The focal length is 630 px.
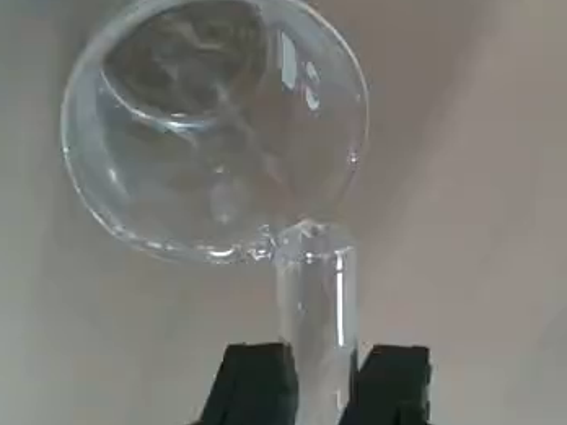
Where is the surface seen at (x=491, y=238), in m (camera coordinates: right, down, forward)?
(0.111, 0.014, 0.328)

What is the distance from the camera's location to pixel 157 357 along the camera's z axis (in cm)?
30.8

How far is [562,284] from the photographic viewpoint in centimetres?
35.9

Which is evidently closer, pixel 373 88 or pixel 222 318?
pixel 373 88

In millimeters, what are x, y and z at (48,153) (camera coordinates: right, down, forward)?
(-88, -23, 250)

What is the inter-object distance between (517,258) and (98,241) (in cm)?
21.6

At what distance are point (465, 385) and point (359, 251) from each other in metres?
0.130

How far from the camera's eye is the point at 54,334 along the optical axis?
0.946 ft

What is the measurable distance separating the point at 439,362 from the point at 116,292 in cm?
18.5

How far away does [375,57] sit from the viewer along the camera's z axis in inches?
10.38

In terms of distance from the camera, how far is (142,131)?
0.801ft

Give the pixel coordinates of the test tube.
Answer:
[315,337]

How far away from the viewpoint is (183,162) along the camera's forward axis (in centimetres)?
24.6

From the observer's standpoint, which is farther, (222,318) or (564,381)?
(564,381)

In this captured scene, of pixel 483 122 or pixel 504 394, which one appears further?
pixel 504 394

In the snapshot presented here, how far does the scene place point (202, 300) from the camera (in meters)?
0.300

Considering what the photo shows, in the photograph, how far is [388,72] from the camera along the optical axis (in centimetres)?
26.8

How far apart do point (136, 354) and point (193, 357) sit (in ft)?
0.087
